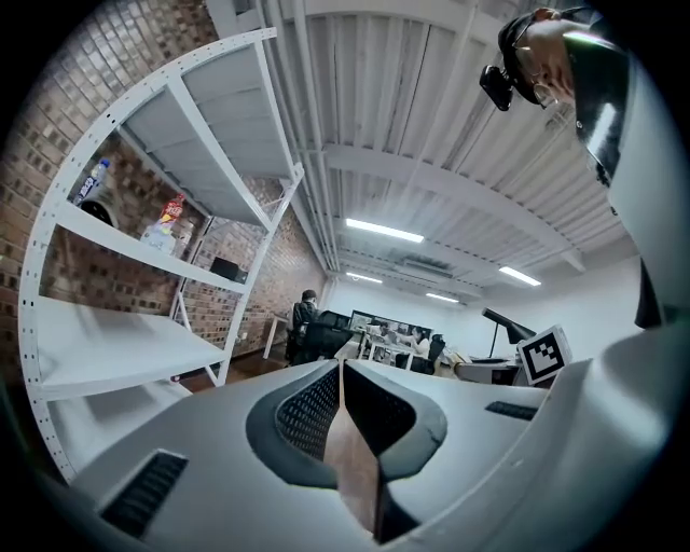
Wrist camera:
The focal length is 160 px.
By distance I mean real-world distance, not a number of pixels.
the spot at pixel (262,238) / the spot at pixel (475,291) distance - 19.3 ft
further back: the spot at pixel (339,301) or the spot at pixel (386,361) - the spot at pixel (339,301)
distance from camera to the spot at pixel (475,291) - 14.4 ft
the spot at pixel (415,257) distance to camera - 12.8 ft
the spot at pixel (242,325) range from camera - 5.7 ft
